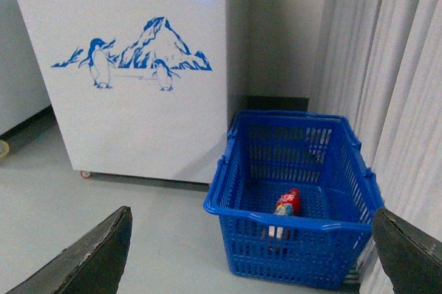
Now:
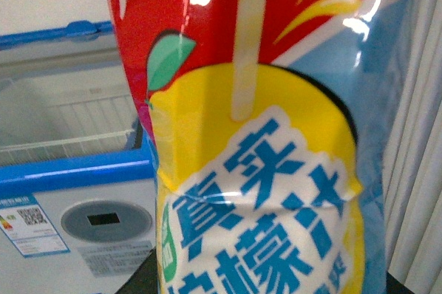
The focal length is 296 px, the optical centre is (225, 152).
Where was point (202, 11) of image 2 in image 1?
out of view
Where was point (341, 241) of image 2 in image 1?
moved
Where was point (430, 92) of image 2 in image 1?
out of view
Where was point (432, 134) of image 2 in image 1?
out of view
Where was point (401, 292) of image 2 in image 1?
on the gripper
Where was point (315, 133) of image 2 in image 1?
out of view
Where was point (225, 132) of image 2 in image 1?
out of view
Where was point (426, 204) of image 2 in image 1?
out of view
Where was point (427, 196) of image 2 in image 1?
out of view
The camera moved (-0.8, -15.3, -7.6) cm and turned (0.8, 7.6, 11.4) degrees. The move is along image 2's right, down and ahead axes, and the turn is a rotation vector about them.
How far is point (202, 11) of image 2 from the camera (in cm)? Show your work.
Match in image 1: out of view, so can't triangulate
Depth by eye ≈ 5.3 cm
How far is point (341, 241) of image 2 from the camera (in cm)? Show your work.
Match in image 1: it moved, so can't triangulate
Depth by eye ≈ 6.0 cm
